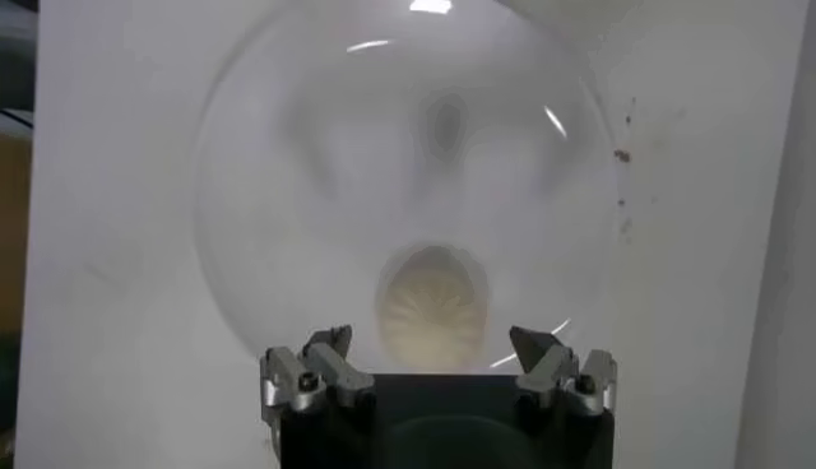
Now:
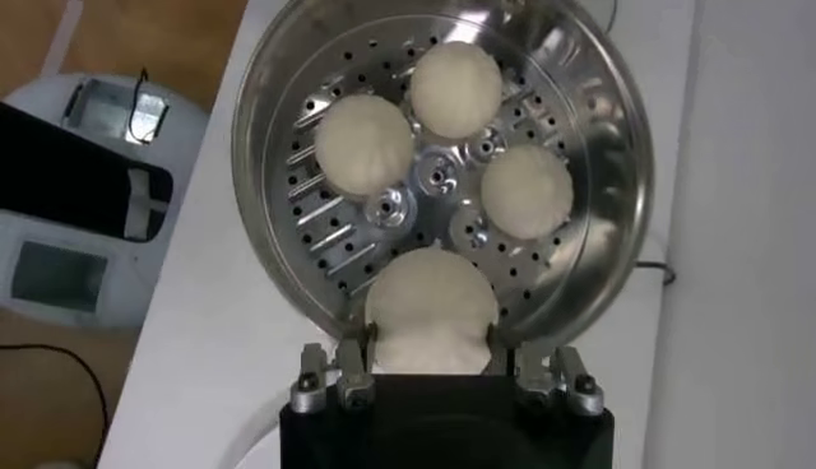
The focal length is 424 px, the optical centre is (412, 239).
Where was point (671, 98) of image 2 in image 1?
out of view
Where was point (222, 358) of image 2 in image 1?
out of view
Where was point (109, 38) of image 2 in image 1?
out of view
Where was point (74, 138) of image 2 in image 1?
out of view
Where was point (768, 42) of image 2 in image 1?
out of view
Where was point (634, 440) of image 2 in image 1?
[781, 69]
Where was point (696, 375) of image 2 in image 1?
out of view
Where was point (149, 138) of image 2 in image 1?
out of view
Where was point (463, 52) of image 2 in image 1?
out of view
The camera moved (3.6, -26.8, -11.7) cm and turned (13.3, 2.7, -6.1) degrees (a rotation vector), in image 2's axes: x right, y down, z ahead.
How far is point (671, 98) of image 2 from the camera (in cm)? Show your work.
In image 1: out of view, so can't triangulate
Estimated depth ≈ 58.4 cm
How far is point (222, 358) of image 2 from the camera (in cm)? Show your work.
In image 1: out of view, so can't triangulate
Estimated depth ≈ 45.2 cm
